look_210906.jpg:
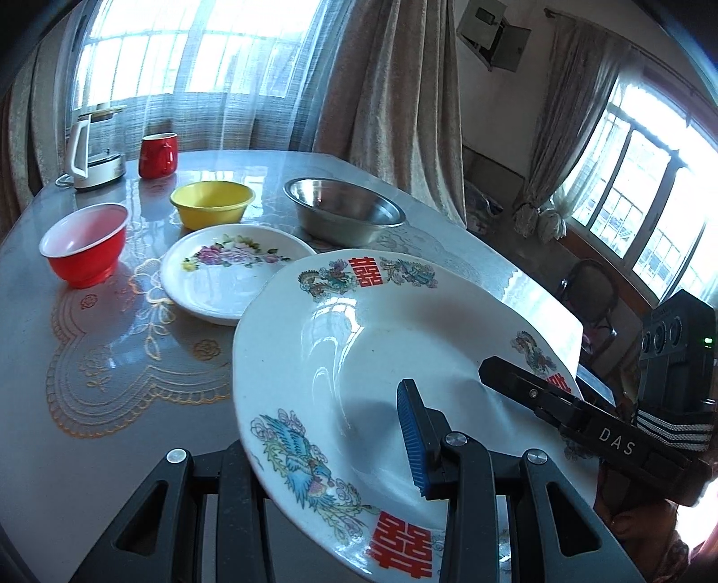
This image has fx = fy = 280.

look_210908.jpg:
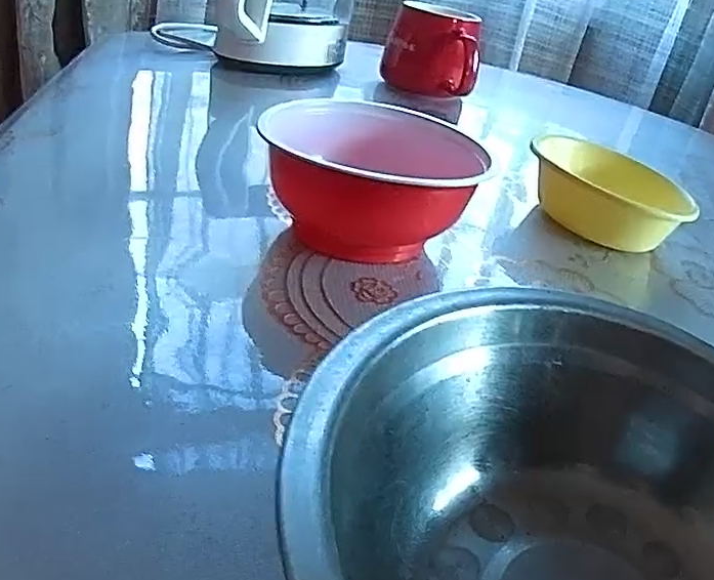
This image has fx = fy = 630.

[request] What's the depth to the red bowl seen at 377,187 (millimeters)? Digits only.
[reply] 260
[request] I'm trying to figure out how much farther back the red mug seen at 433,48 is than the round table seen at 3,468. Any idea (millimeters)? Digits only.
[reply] 399
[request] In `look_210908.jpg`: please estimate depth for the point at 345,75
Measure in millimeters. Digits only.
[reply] 622
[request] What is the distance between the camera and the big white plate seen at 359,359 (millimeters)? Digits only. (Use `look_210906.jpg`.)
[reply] 145
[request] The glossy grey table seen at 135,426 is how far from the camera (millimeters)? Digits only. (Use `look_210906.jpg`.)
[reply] 121
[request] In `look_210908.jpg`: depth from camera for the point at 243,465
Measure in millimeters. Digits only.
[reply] 188
